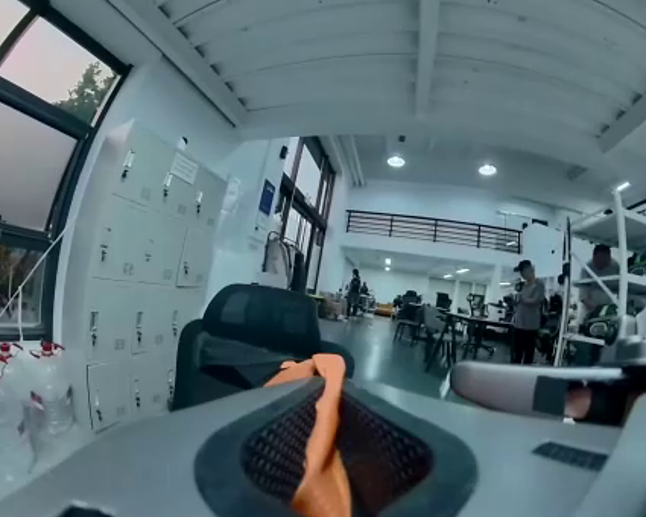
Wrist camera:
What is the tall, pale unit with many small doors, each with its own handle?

A set of lockers

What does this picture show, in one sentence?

It shows a wide-angle view of a large indoor workspace with lockers, desks, chairs and a few people, seen from just above a table.

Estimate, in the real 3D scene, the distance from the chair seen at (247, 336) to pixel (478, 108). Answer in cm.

239cm

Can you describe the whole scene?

A bright, high-ceilinged workspace has large windows on the left and a railed upper level at the back. A dark basket-like object with an orange strip across it is in the foreground, with an office chair behind it. Further back are desks, metal shelving on the right and several people standing around.

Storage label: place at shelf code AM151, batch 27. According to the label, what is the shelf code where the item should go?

AM151

